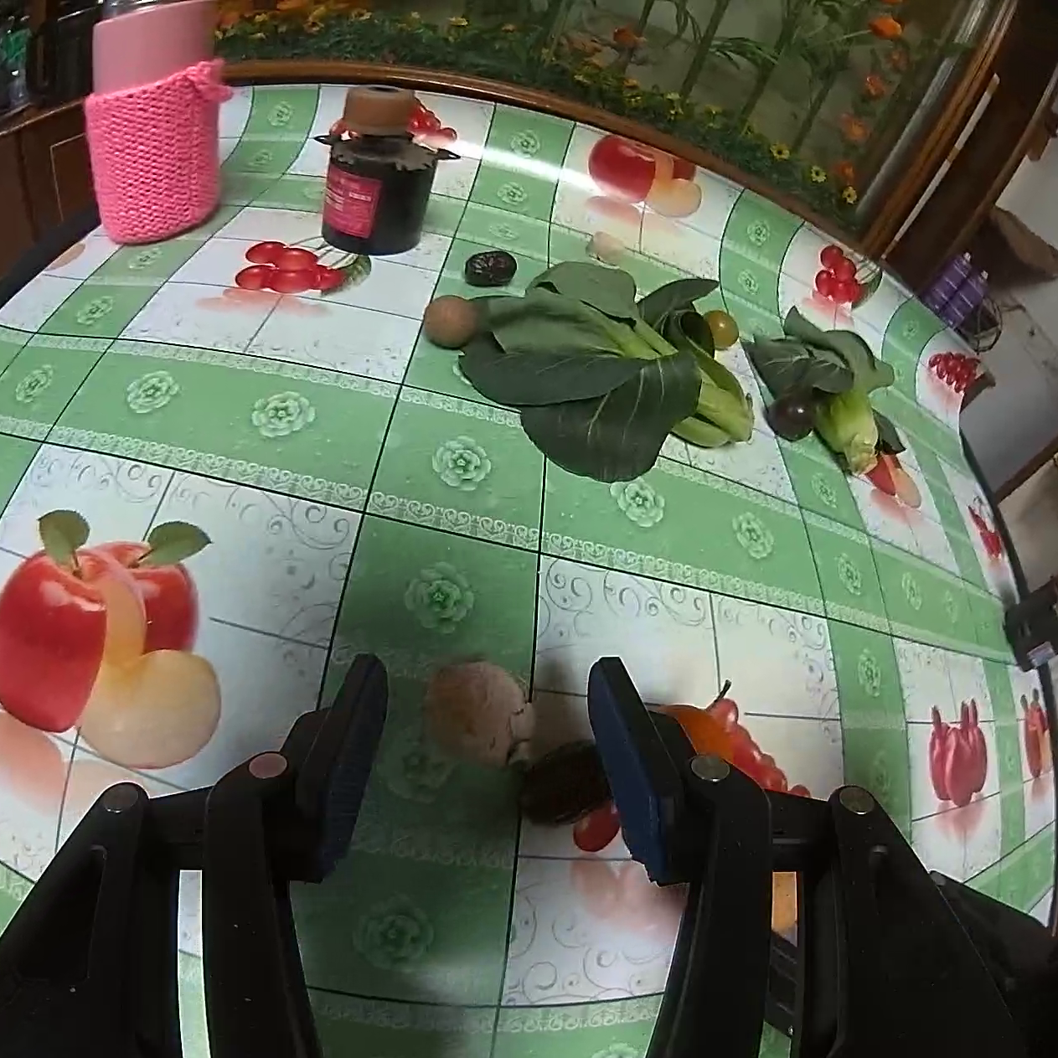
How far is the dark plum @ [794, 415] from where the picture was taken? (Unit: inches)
roughly 9.3 inches
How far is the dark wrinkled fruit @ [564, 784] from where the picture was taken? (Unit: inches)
roughly 5.0 inches
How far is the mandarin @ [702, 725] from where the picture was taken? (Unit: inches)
roughly 5.9 inches
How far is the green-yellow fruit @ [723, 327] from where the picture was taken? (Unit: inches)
roughly 10.2 inches
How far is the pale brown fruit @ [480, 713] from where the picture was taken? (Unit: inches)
roughly 5.5 inches
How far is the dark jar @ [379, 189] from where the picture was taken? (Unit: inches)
roughly 8.0 inches
